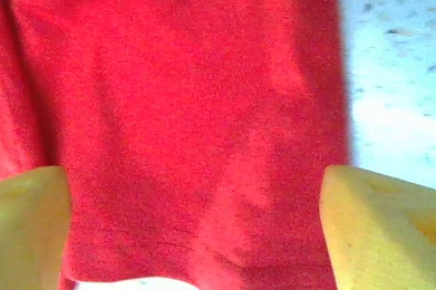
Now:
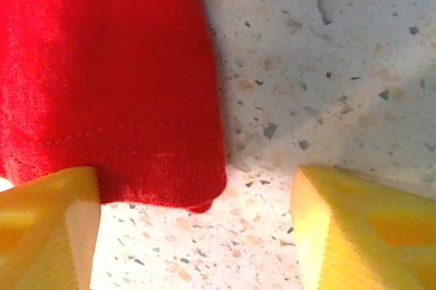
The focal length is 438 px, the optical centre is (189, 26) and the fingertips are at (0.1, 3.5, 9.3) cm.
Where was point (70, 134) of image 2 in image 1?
[266, 265]
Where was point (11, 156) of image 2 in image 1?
[210, 272]
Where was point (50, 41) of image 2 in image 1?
[252, 202]
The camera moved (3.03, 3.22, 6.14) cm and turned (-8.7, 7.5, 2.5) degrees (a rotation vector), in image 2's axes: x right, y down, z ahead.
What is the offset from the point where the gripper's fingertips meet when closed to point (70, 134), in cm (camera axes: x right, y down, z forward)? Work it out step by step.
Match in image 1: (266, 265)
Lens distortion: small
With the camera's turn undone = (266, 265) rotated by (8.7, -7.5, -2.5) degrees = (213, 180)
Disparity in x = 213 - 70 = 143 px
Pixels from centre = 213 - 189 = 24 px
Depth = (focal length * move right - pixels from centre * move ahead) / disparity = (438 * 3.03 - 24 * 6.14) / 143 = (1327.14 - 147.36) / 143 = 1179.78 / 143 = 8.3 cm
Right of the camera = (x - centre x) * depth / focal length = (70 - 189) * 8.3 / 438 = -2.3 cm
Down from the camera = (y - centre y) * depth / focal length = (134 - 26) * 8.3 / 438 = 2.0 cm
From the fingertips = (right, down, depth) - fingertips = (-2.3, 2.0, 8.3) - (0.1, 3.5, 9.3) = (-2.4, -1.5, -1.0) cm
Between the fingers? maybe
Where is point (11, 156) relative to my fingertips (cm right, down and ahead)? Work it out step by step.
Match in image 1: (210, 272)
Lens distortion: small
With the camera's turn undone = (210, 272) rotated by (8.7, -7.5, -2.5) degrees = (162, 191)
Disparity in x = 162 - 11 = 151 px
Pixels from centre = 162 - 189 = -27 px
Depth = (focal length * move right - pixels from centre * move ahead) / disparity = (438 * 3.03 - (-27) * 6.14) / 151 = (1327.14 - (-165.78)) / 151 = 1492.92 / 151 = 9.9 cm
Right of the camera = (x - centre x) * depth / focal length = (11 - 189) * 9.9 / 438 = -4.0 cm
Down from the camera = (y - centre y) * depth / focal length = (156 - 26) * 9.9 / 438 = 2.9 cm
From the fingertips = (right, down, depth) - fingertips = (-4.0, 2.9, 9.9) - (0.1, 3.5, 9.3) = (-4.1, -0.6, 0.6) cm
Between the fingers? maybe
